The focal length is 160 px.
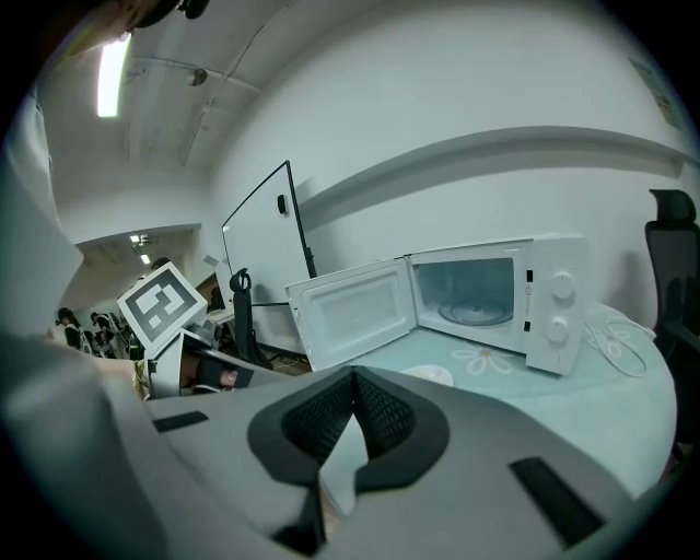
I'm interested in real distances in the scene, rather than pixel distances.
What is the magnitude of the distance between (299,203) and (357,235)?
0.461m

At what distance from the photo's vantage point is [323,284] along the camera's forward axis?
406 mm

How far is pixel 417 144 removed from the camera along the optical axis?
62.9 cm

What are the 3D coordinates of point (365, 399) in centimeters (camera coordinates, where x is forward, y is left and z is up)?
(8.5, -0.8, -6.9)

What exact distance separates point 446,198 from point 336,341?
2.839ft

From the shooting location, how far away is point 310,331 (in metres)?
0.400

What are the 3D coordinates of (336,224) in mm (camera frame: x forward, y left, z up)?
(1103, 109, 393)

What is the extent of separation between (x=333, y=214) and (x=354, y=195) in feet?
0.676

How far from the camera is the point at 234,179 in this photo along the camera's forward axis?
1.436 meters

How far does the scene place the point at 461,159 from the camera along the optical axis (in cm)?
65.5

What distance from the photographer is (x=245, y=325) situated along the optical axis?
937mm

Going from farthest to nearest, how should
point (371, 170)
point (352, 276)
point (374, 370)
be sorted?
point (371, 170) > point (352, 276) > point (374, 370)

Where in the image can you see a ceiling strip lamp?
[111,78]

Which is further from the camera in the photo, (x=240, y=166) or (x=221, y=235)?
(x=221, y=235)

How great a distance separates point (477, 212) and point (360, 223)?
0.669 metres

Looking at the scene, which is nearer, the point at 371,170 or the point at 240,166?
the point at 371,170

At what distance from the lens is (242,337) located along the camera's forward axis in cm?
97.3

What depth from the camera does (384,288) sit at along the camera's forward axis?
18.88 inches
